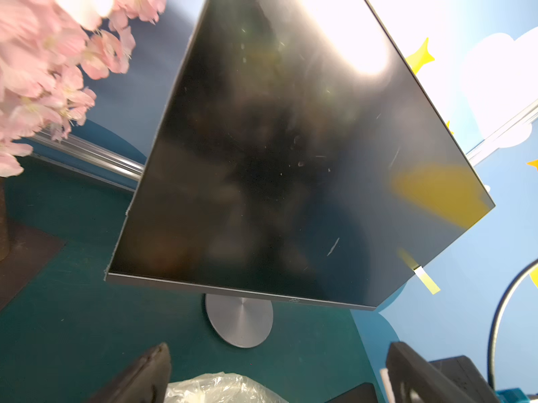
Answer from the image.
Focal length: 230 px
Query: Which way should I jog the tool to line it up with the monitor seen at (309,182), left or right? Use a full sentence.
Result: Aligning the TCP with the monitor seen at (309,182) requires a shift to the right.
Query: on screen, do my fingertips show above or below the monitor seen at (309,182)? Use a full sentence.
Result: The fingertips appear below the monitor seen at (309,182) in the shot.
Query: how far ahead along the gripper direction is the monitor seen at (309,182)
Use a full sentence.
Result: Depth-wise, along the approach, the monitor seen at (309,182) lies in front of the fingers by 20 cm.
